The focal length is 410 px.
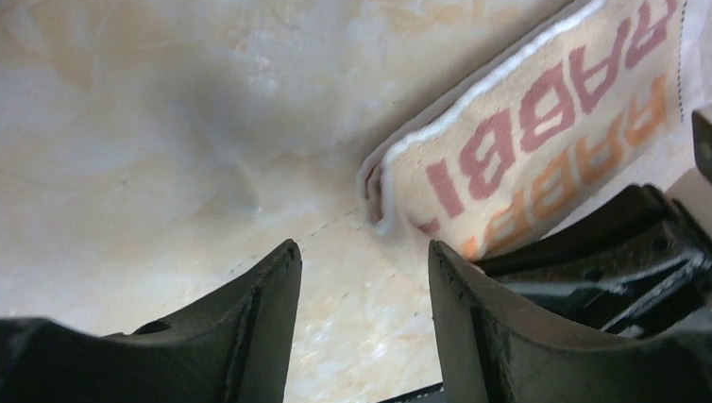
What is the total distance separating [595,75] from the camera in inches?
8.50

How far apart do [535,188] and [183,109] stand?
0.196 meters

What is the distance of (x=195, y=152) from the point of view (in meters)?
0.139

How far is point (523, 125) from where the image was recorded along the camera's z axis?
204 mm

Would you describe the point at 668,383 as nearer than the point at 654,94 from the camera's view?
Yes

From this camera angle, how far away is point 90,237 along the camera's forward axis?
0.134m

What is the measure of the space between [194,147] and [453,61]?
4.51 inches

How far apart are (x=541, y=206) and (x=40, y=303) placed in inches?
9.91

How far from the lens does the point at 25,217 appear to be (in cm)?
12.2

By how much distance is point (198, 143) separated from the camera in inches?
5.43

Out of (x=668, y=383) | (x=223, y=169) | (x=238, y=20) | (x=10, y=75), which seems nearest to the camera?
(x=668, y=383)

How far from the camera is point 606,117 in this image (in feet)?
0.795

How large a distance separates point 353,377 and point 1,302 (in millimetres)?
194

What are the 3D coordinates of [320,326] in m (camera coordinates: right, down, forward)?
(-0.019, 0.067, 0.221)

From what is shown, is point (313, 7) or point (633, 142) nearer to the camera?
point (313, 7)

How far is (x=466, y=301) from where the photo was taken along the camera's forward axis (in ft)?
0.313

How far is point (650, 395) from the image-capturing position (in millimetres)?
40

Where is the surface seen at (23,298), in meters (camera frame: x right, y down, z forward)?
(-0.108, 0.032, 0.133)

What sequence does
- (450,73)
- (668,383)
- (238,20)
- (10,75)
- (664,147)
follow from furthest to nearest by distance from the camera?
(664,147) → (450,73) → (238,20) → (10,75) → (668,383)

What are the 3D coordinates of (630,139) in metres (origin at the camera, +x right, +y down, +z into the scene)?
(0.190, -0.043, 0.275)

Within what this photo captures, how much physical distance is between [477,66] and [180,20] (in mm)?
129

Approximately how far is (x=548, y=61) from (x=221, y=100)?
15.3cm

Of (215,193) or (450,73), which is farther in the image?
(450,73)
